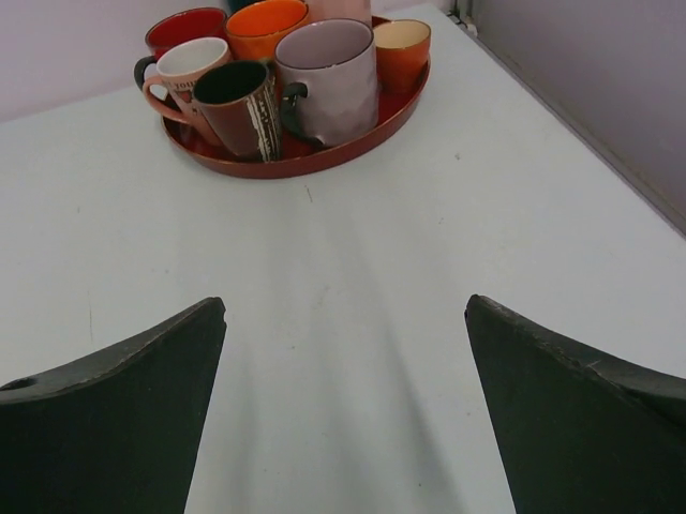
> Say how far the white-striped brown mug at (249, 112) is from the spot at (664, 354). Reply in plain English.
Straight-line distance, the white-striped brown mug at (249, 112) to the spot at (664, 354): 13.3 in.
> Of the dark red tray at (311, 166) and the orange mug at (268, 24), which one is farther from the camera? Use a full sentence.
When the orange mug at (268, 24) and the dark red tray at (311, 166) are compared by camera distance, the farther is the orange mug.
> Is the white-striped brown mug at (249, 112) further back in the scene than the spot at (65, 91)? Return a boolean.
false
> Compute the depth of the pale lilac mug at (330, 84) in camera coordinates. Use a full sentence.
Along the camera's viewing axis, the pale lilac mug at (330, 84) is 13.9 in out.
